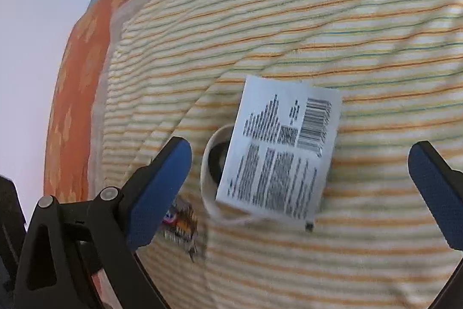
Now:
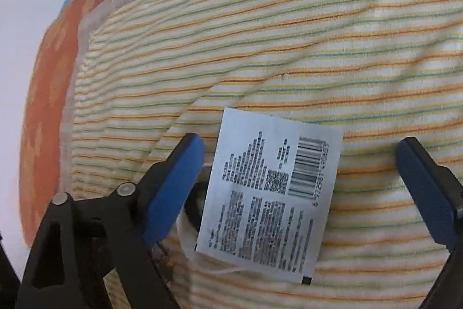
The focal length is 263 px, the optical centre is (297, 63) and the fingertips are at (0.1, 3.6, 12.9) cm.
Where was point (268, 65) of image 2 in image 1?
[284, 42]
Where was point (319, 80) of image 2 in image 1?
[326, 54]
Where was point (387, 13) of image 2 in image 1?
out of view
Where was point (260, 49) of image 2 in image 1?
[277, 30]
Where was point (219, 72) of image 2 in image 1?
[242, 50]
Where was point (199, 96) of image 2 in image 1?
[225, 70]
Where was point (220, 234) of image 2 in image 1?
[237, 183]
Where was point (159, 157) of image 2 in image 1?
[188, 124]
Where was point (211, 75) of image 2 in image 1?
[235, 53]
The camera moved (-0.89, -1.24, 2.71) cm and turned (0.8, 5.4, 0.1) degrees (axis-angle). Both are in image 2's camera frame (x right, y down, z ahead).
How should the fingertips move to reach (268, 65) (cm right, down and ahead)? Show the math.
Match in image 1: (284, 42)
Lens distortion: small
Corrected for the turn = (284, 42) rotated by (-0.8, -5.4, -0.1) degrees = (259, 46)
Disparity in y = 46 − 65 = -19 px
Pixels from centre = 46 − 63 = -17 px
Depth = (focal length × move down − pixels from centre × move ahead) ÷ disparity = (263 × (-1.24) − (-17) × 2.71) ÷ (-19) = (-326.12 − (-46.07)) ÷ (-19) = -280.05 ÷ (-19) = 14.7 cm
Right of the camera = (x − centre x) × depth ÷ focal length = (268 − 297) × 14.7 ÷ 263 = -1.6 cm
Down from the camera = (y − centre y) × depth ÷ focal length = (65 − 63) × 14.7 ÷ 263 = 0.1 cm
Offset = (right, down, depth) − fingertips = (-1.6, 0.1, 14.7) − (0.1, 3.6, 12.9) = (-1.7, -3.5, 1.8) cm
Between the fingers? no
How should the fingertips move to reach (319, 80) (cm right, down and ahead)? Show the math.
Match in image 1: (326, 54)
Lens distortion: small
Corrected for the turn = (326, 54) rotated by (-0.8, -5.4, -0.1) degrees = (301, 58)
Disparity in y = 58 − 80 = -22 px
Pixels from centre = 58 − 63 = -5 px
Depth = (focal length × move down − pixels from centre × move ahead) ÷ disparity = (263 × (-1.24) − (-5) × 2.71) ÷ (-22) = (-326.12 − (-13.55)) ÷ (-22) = -312.57 ÷ (-22) = 14.2 cm
Right of the camera = (x − centre x) × depth ÷ focal length = (319 − 297) × 14.2 ÷ 263 = 1.2 cm
Down from the camera = (y − centre y) × depth ÷ focal length = (80 − 63) × 14.2 ÷ 263 = 0.9 cm
Offset = (right, down, depth) − fingertips = (1.2, 0.9, 14.2) − (0.1, 3.6, 12.9) = (1.1, -2.7, 1.3) cm
Between the fingers? no
